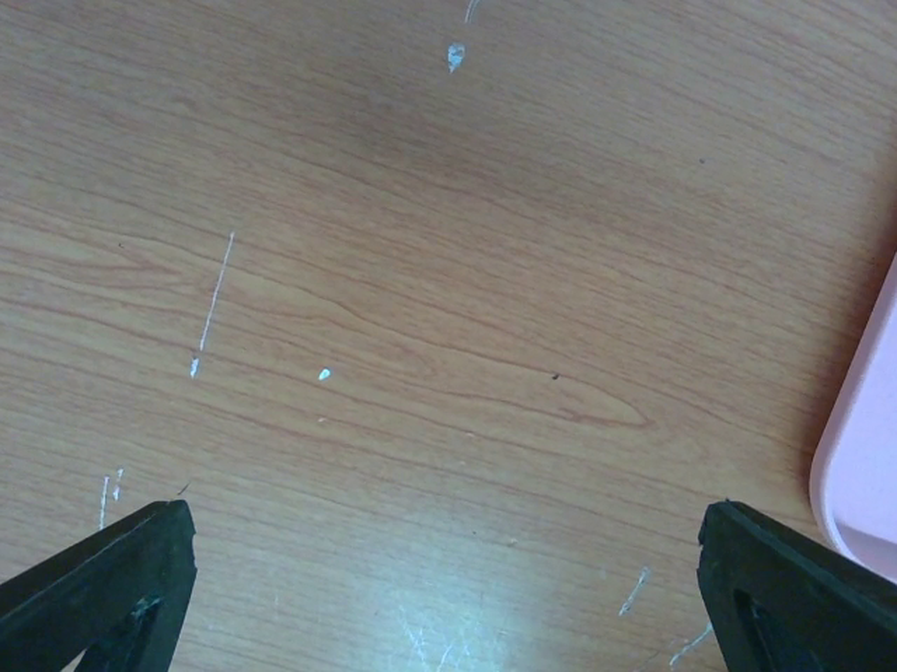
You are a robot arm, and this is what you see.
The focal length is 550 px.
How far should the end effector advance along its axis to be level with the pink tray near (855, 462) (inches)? 3.2 inches
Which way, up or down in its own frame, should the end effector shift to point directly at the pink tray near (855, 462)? down
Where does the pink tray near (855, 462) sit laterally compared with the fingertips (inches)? 5.6 inches right
